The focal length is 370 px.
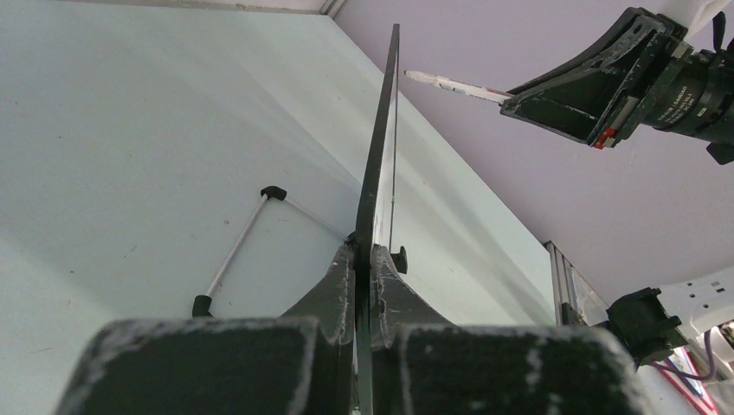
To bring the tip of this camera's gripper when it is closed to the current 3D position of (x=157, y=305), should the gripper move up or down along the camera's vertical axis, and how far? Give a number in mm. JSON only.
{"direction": "down", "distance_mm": 43}

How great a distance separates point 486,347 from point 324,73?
2.013 feet

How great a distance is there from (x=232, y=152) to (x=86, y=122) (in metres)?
0.12

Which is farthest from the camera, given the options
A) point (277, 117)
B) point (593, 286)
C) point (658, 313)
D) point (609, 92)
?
point (593, 286)

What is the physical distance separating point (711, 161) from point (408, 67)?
601 millimetres

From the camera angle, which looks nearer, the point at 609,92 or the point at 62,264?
the point at 62,264

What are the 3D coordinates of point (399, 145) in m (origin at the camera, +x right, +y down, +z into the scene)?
(0.050, -0.104, 0.625)

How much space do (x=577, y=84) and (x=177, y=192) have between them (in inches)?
13.17

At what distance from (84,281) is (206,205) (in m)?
0.10

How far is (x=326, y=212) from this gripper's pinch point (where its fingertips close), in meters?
0.25

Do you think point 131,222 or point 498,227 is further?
point 498,227

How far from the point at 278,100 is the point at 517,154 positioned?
1.802 feet

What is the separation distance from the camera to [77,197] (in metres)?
0.24

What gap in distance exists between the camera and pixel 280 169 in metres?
0.39

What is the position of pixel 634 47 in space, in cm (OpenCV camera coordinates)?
(19.8, -11.9, 27.5)

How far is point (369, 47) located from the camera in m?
0.81

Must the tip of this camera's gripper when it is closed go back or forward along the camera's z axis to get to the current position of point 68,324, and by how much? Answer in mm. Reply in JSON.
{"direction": "forward", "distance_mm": 51}

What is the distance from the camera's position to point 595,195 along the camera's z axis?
785 millimetres

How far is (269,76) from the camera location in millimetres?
481

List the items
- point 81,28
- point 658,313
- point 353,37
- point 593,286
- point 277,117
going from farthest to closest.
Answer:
point 593,286 > point 353,37 > point 658,313 > point 277,117 > point 81,28

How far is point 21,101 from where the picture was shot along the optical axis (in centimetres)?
25.3

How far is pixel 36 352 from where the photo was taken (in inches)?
7.32

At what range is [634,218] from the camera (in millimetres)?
778

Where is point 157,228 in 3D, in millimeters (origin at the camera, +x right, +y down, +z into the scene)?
(-152, 15, 265)

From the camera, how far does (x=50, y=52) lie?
0.29 metres

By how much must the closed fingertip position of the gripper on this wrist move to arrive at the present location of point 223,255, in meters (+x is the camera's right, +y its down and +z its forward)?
(-0.112, 0.018, 0.139)

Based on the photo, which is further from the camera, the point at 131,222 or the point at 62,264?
the point at 131,222
